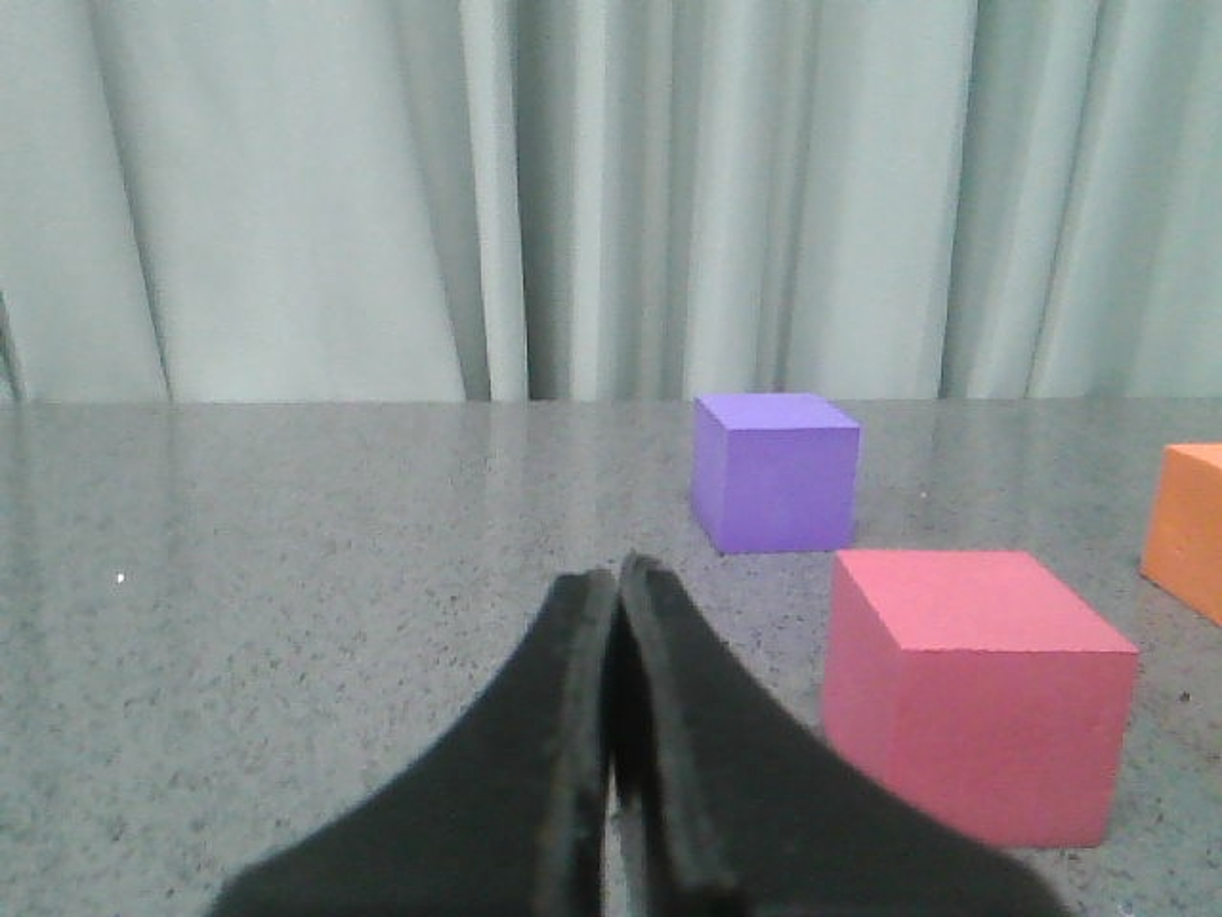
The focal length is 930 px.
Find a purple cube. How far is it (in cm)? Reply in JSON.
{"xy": [774, 467], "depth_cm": 41.0}
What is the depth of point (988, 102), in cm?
66.4
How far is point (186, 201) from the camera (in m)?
0.611
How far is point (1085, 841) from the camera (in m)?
0.245
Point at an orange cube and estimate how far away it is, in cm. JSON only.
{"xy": [1180, 558], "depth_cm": 38.9}
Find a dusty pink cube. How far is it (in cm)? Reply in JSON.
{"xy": [978, 686], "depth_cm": 23.1}
